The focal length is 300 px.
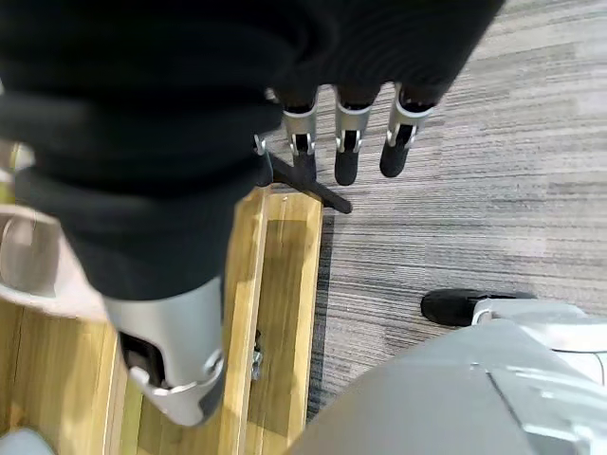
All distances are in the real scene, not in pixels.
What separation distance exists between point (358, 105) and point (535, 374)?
5.20 inches

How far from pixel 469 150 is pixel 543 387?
0.553 metres

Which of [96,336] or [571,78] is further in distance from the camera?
[571,78]

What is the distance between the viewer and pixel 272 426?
0.587 m

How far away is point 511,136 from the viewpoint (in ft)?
1.731

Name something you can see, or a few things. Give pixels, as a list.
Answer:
- grey carpet (474, 171)

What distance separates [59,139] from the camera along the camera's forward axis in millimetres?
41

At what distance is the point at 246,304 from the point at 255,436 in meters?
0.346

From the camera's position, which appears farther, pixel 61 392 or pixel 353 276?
pixel 353 276

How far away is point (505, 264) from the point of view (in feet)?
1.683

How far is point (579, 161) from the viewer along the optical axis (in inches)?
18.81

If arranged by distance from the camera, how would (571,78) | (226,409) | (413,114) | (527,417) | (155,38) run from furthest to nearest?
(571,78)
(226,409)
(413,114)
(527,417)
(155,38)

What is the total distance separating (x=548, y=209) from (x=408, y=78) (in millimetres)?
578

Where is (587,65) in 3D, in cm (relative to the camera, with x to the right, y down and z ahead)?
(49.2, -29.1, 48.3)

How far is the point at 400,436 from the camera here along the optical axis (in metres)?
0.064

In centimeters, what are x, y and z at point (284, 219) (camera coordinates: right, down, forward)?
(-0.9, -4.8, 62.2)

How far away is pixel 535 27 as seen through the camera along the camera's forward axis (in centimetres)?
52.6

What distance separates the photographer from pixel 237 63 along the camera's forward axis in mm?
46
